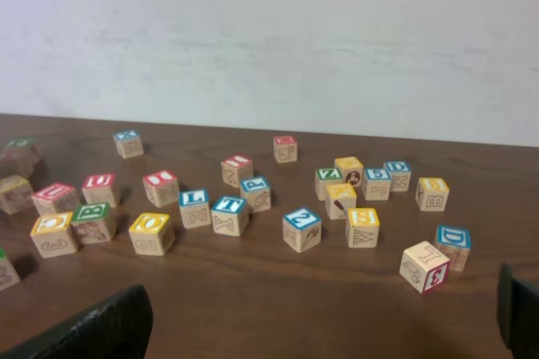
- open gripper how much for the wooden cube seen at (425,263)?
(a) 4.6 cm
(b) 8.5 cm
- (a)
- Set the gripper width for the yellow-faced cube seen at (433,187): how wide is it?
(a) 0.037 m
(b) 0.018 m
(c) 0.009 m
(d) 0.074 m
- (a)
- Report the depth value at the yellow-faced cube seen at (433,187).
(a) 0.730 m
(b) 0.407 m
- (b)
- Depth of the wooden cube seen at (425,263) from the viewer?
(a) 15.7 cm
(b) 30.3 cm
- (b)
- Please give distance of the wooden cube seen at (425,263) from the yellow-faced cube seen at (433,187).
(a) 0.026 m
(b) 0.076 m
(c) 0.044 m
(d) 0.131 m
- (d)
